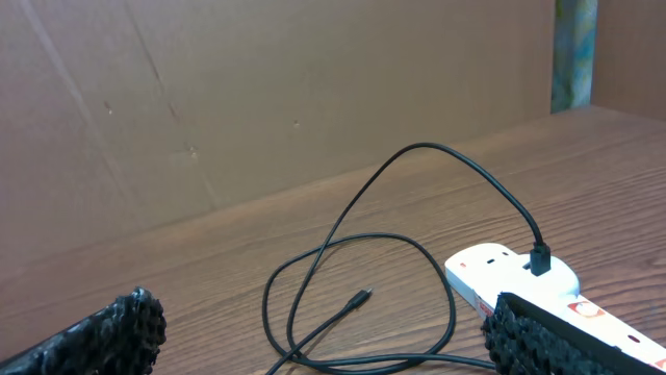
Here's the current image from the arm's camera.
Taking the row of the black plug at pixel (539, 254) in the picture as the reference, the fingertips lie below it.
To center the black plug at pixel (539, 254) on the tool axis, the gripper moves 16cm right and 8cm down.
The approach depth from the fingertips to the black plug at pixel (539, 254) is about 14cm.
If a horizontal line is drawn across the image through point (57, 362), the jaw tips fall above it.
